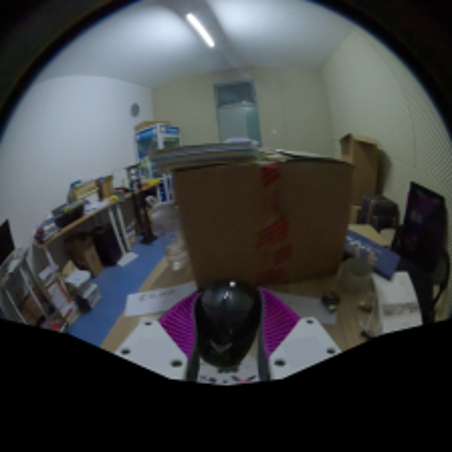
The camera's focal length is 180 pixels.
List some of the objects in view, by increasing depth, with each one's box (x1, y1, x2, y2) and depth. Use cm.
- white paper sheet: [270, 291, 337, 325], 35.5 cm
- cardboard box: [174, 157, 353, 287], 36.9 cm
- white paper sheet: [125, 280, 198, 317], 42.4 cm
- cardboard box: [341, 133, 379, 204], 138.1 cm
- cardboard box: [65, 232, 103, 276], 153.7 cm
- cardboard box: [349, 206, 361, 224], 158.4 cm
- cardboard box: [95, 176, 113, 200], 204.6 cm

